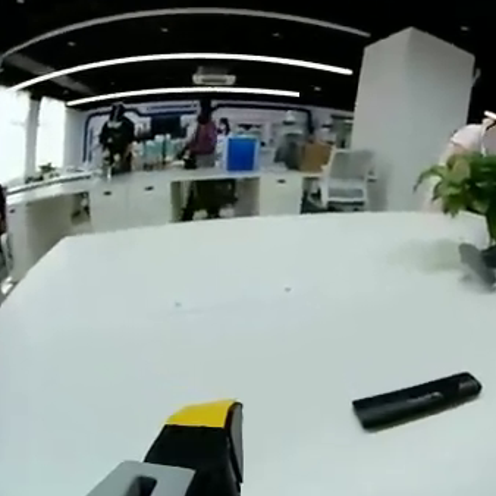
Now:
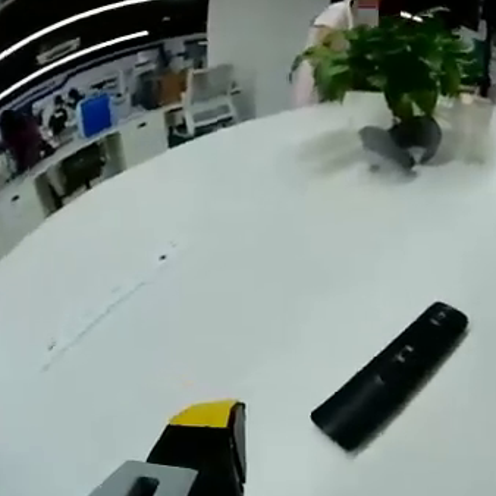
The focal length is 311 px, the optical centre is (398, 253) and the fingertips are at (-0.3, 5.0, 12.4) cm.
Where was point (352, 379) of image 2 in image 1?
[390, 393]
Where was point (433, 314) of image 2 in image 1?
[460, 379]
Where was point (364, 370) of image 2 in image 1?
[400, 392]
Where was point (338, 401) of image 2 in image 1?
[375, 401]
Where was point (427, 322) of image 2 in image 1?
[454, 381]
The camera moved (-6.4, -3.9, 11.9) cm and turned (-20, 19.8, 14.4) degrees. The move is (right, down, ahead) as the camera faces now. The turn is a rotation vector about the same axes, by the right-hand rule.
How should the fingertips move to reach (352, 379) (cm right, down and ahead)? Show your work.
Same point in image 1: (390, 393)
Lens distortion: too large to triangulate
Depth by eye ~ 20.5 cm
Right of the camera ~ -3.2 cm
Down from the camera ~ 8.8 cm
Offset = (right, down, depth) - fingertips = (-3.2, 8.8, 20.5) - (-0.3, 5.0, 12.4) = (-2.9, 3.8, 8.1) cm
Between the fingers? no
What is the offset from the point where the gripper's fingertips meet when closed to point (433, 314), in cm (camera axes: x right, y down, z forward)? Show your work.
Same point in image 1: (460, 379)
Lens distortion: too large to triangulate
Depth by eye ~ 25.6 cm
Right of the camera = (x - centre x) * depth / focal length = (433 - 398) * 25.6 / 311 = 2.9 cm
Down from the camera = (y - centre y) * depth / focal length = (314 - 253) * 25.6 / 311 = 5.0 cm
Offset = (right, down, depth) - fingertips = (2.9, 5.0, 25.6) - (-0.3, 5.0, 12.4) = (3.2, 0.0, 13.2) cm
Between the fingers? no
